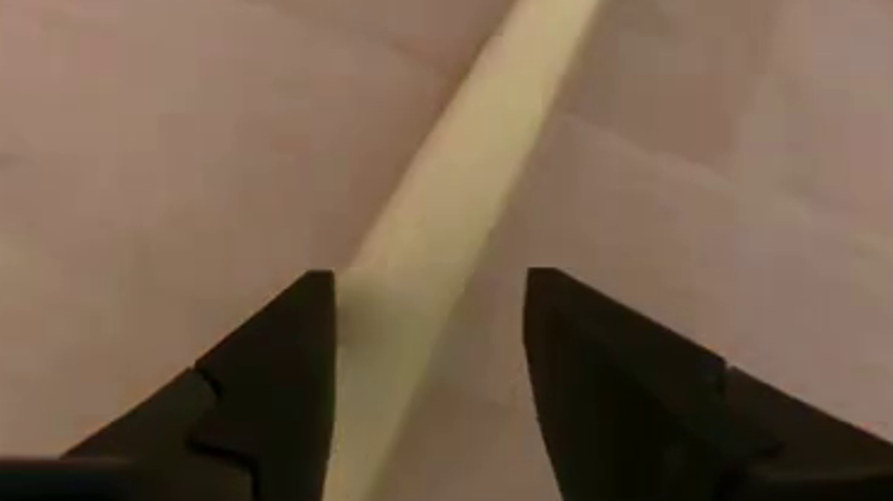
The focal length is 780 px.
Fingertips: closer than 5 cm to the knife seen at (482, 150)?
Yep.
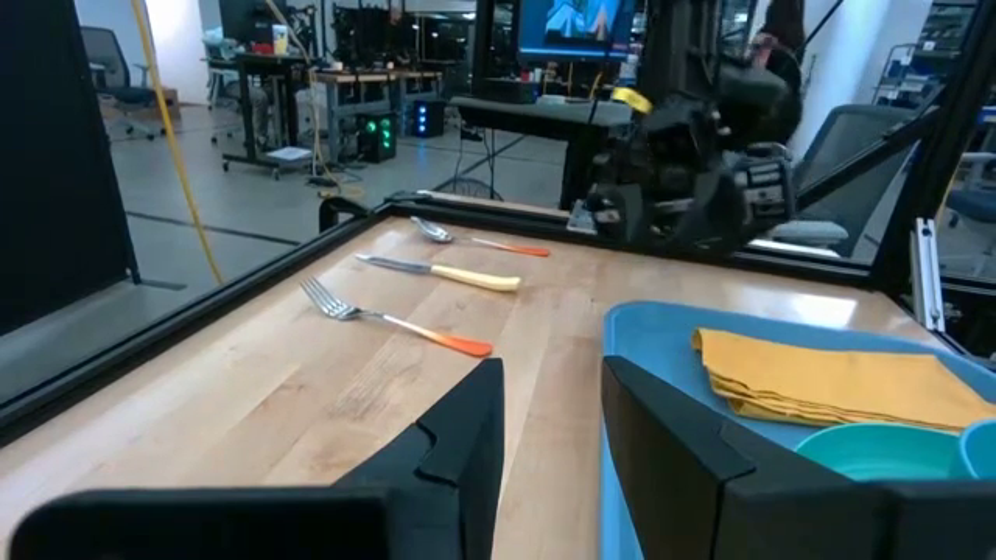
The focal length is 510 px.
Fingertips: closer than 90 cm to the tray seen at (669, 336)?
Yep.
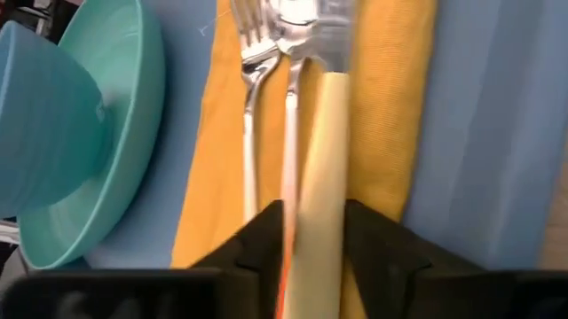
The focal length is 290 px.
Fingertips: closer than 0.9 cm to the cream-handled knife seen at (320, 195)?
Nope.
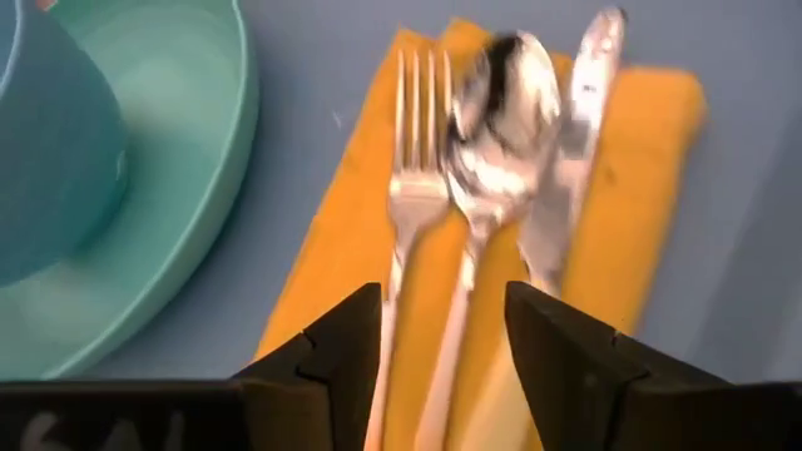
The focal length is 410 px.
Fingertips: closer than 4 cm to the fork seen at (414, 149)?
Nope.
